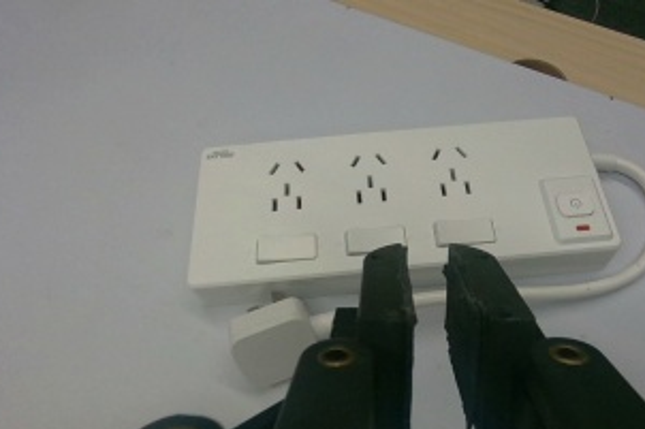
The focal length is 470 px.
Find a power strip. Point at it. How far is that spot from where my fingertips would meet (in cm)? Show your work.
Where the fingertips would meet: pixel (422, 282), depth ≈ 11.2 cm
Power strip: pixel (485, 186), depth ≈ 24.2 cm
Ahead = object depth − fingertip depth = 24.2 − 11.2 = 13.0 cm
Right of the fingertips ≈ 4.3 cm
Down from the fingertips ≈ -4.2 cm
Straight-line distance = √(ahead² + right² + down²) = √(13.0² + 4.3² + (-4.2)²) = 14.3 cm
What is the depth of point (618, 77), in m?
0.341
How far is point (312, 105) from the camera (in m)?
0.306
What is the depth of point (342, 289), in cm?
23.3
